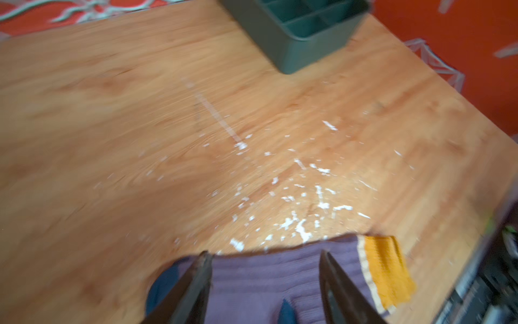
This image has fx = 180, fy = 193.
How far apart are the fingertips and the purple sock near column 266, row 280 (metres)? Return JSON.
=> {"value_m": 0.161}
Does the green divided tray near column 308, row 47 lie closer than 0.74 m to the tips of the claw? Return JSON.
=> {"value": true}
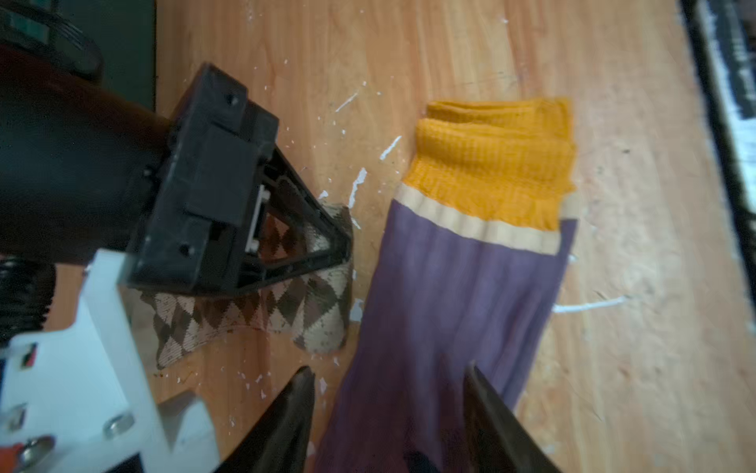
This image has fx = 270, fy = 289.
How far apart are the fingertips and the beige argyle sock near column 294, row 311 (metres)? Return JSON.
=> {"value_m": 0.098}
Does the mustard-yellow cuff near column 490, row 164 lie closer than 0.066 m to the tips of the claw? Return JSON.
=> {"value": false}
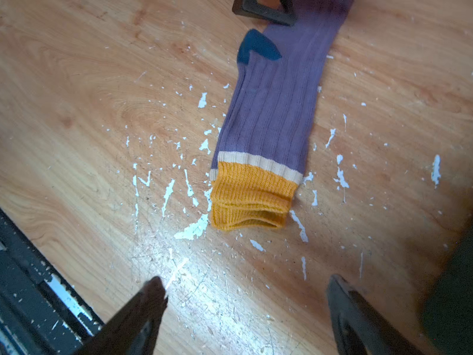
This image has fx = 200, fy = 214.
How far apart are the fingertips and the mustard cuff near column 250, row 196 (metres)? Return JSON.
=> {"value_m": 0.098}
